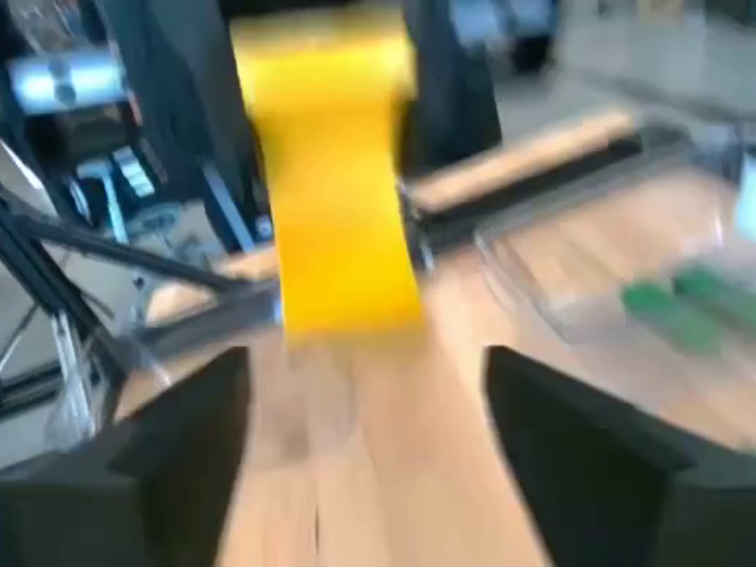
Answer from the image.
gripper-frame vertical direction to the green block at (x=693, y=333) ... Down.
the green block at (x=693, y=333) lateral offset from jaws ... 270 mm to the right.
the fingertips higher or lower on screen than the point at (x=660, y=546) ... Higher.
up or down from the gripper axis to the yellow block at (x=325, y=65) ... Up.
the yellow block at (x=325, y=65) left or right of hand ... Left.
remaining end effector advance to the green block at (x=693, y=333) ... 248 mm.
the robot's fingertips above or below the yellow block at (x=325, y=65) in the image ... Below.
